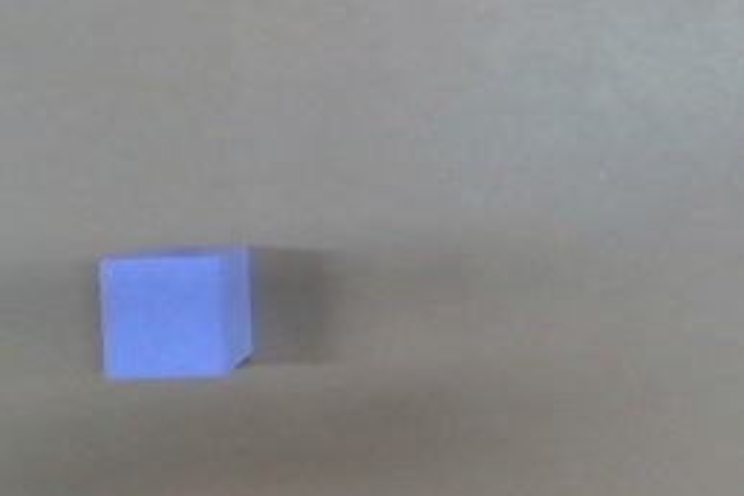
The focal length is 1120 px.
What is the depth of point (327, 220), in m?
0.610
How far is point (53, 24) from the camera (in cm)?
60.6
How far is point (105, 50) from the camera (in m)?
0.607
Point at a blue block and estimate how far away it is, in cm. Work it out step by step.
Position in the image: (177, 307)
Endpoints: (173, 253), (180, 377)
Apparent size = sqrt((180 - 173)^2 + (377 - 253)^2) = 124 px
Real size ≈ 6.2 cm
Distance from the camera = focal length * real size / apparent size = 1120 * 6.2 / 124 = 56.0 cm
